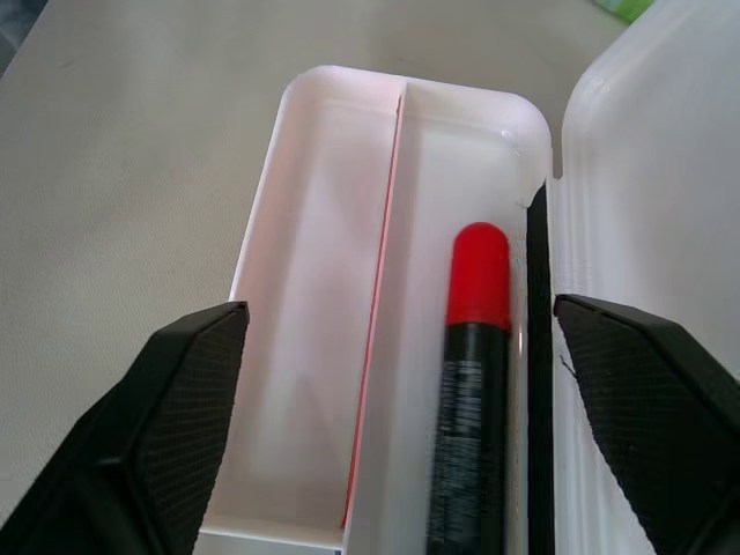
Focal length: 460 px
### Camera-to-point at (241, 359) range? [centimetres]
around 9.6 cm

### How far away does the point at (313, 110) sit from the point where this was shot? [centimetres]
around 16.6 cm

### Is the point at (295, 176) further back in the scene than the point at (505, 302)? True or false?
true

### From the camera, how far is the point at (293, 192)? [centimetres]
around 15.3 cm

### From the camera's point of view, is the point at (393, 102) more than 40 cm away? True or false?
false

